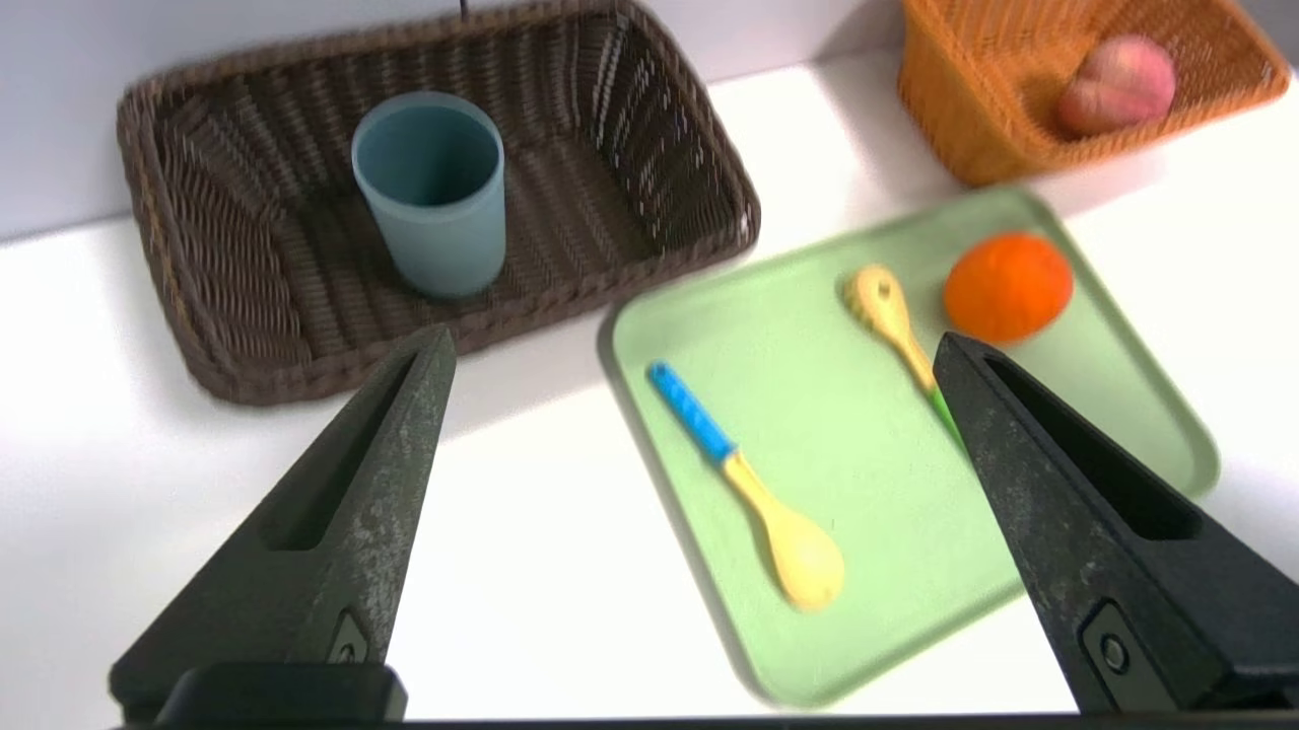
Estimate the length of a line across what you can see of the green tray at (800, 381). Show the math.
True size ~ 26.8 cm
Edge pixels: (806, 249), (1003, 602)
Size in the image = sqrt((1003 - 806)**2 + (602 - 249)**2) = 404 px
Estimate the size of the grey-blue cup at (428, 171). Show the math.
True size ~ 11.4 cm
Edge pixels: (427, 91), (430, 295)
Size in the image = sqrt((430 - 427)**2 + (295 - 91)**2) = 204 px
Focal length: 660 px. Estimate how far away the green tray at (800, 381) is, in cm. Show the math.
Distance = focal length * true size / size in the image = 660 * 26.8 / 404 = 43.8 cm
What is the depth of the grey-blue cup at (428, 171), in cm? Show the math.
Distance = focal length * true size / size in the image = 660 * 11.4 / 204 = 36.9 cm
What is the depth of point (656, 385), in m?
0.422
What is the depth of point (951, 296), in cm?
45.6
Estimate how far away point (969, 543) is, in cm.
41.6
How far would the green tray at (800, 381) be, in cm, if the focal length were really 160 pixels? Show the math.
Distance = focal length * true size / size in the image = 160 * 26.8 / 404 = 10.6 cm
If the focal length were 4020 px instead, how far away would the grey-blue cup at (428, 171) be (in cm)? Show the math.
Distance = focal length * true size / size in the image = 4020 * 11.4 / 204 = 224.6 cm
